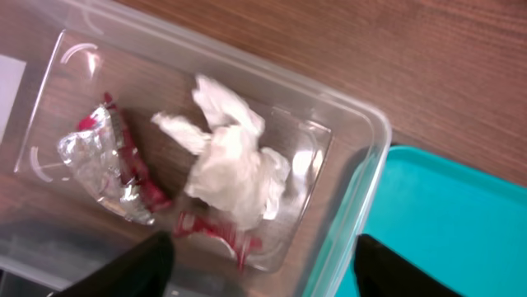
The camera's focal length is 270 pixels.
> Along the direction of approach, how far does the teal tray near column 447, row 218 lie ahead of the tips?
approximately 5 in
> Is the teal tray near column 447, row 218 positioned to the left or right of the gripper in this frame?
right
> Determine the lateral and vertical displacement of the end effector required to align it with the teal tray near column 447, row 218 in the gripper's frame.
right: 7 in, then down: 4 in
